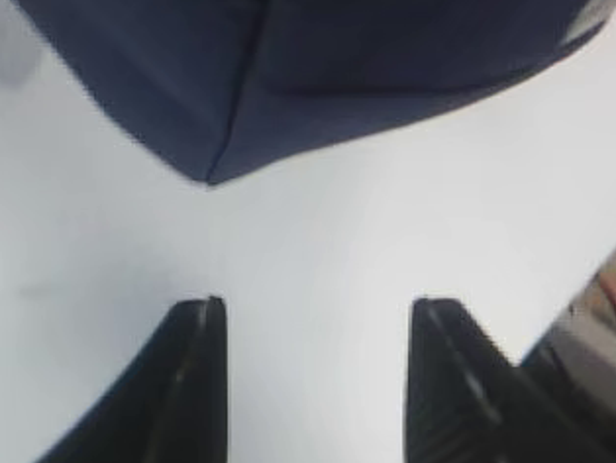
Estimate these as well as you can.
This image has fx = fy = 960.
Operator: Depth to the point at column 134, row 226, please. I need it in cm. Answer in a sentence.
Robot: From the viewpoint of this photo, the point at column 134, row 226 is 25.8 cm away.
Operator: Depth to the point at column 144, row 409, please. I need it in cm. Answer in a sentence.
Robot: From the viewpoint of this photo, the point at column 144, row 409 is 9.1 cm away.
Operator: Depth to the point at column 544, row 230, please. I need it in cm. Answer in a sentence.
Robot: From the viewpoint of this photo, the point at column 544, row 230 is 29.5 cm away.
